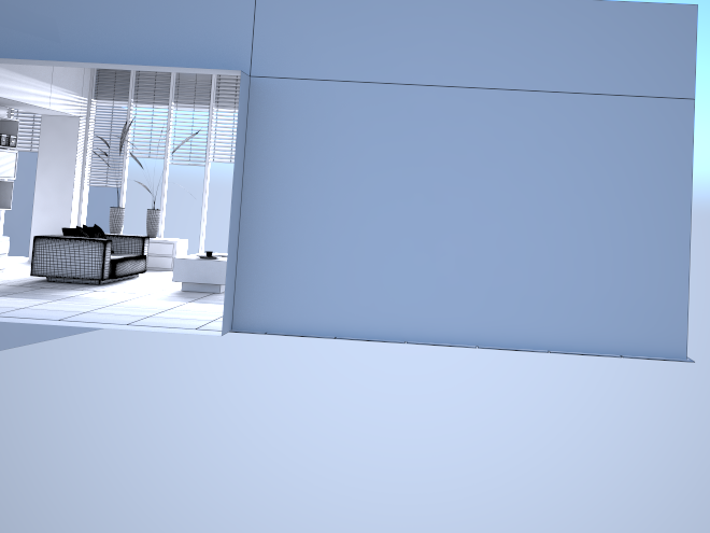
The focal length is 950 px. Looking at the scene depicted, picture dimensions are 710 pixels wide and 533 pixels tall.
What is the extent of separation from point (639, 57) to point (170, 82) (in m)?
8.65

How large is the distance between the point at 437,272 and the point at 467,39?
2.06m

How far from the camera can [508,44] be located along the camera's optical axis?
8.08 m

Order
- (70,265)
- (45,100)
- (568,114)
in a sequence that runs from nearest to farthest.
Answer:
(568,114) → (70,265) → (45,100)

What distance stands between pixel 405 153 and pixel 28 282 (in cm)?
553

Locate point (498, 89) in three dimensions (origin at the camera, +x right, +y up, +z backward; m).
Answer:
(1.25, 1.52, -8.12)

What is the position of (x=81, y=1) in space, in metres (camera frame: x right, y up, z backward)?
(-2.47, 2.37, -8.44)

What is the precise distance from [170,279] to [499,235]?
6.03 metres

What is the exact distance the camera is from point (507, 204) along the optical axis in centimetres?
817

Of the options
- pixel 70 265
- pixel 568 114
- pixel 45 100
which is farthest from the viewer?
pixel 45 100

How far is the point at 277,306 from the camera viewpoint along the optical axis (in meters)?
8.42

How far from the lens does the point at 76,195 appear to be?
14813mm

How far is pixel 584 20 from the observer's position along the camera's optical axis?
8000 mm

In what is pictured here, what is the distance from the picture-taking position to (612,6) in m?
7.97

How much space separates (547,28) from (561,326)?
8.46 feet

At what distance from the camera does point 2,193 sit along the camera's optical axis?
13405mm

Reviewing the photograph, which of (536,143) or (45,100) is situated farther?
(45,100)

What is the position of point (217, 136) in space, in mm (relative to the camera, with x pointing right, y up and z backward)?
(-2144, 2020, -14812)

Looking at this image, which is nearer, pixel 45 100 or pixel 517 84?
pixel 517 84

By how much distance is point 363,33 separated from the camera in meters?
8.20

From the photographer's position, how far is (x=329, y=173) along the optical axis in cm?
831

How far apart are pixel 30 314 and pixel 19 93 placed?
486 cm

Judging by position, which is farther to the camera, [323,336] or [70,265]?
[70,265]
